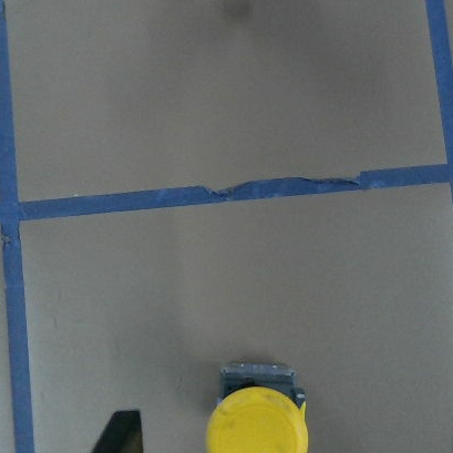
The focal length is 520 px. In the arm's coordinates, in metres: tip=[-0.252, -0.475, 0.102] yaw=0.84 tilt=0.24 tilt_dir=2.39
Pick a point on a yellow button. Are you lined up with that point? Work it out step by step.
Yellow button: at (258, 435)
Going straight down, the gripper lands at: (288, 397)
Offset right in the image ≈ -0.012 m
Offset up in the image ≈ -0.014 m
Image right, in the arm's axes = (cos(yaw), sin(yaw)) = (cos(0.84), sin(0.84)) = (0.667, 0.745)
Image up, in the arm's axes = (-sin(yaw), cos(yaw)) = (-0.745, 0.667)
Move = offset right × image right + offset up × image up = -0.012 × (0.667, 0.745) + (-0.014) × (-0.745, 0.667) = (0.002, -0.018) m
New position = tip + move = (-0.252, -0.475) + (0.002, -0.018) = (-0.250, -0.493) m
Length of the move = √(0.002² + (-0.018)²) = 0.018 m
Lined up (within 0.02 m)? 0.018 < 0.02, so yes
